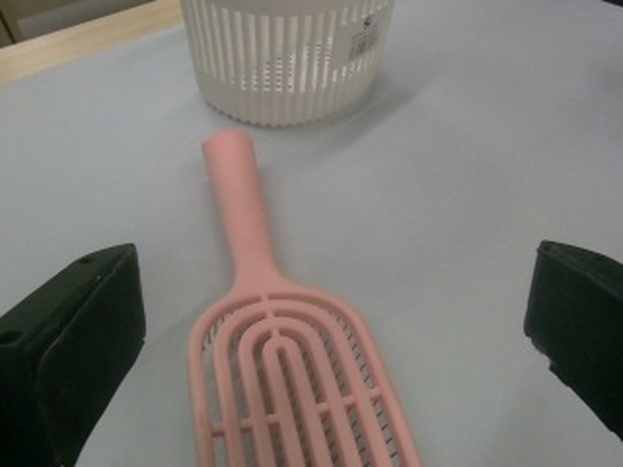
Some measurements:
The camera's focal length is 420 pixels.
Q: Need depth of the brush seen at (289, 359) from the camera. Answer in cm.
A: It's about 16.0 centimetres away.
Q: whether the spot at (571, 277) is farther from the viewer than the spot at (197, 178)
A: nope
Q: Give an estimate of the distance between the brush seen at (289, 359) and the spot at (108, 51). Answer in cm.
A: 31.9 centimetres or so.
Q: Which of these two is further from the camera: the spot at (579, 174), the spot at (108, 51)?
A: That's the spot at (108, 51).
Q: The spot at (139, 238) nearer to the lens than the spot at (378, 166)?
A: yep
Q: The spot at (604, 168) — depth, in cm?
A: 30.1 centimetres from the camera.
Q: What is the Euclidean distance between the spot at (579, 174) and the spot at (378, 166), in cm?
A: roughly 13.9 centimetres
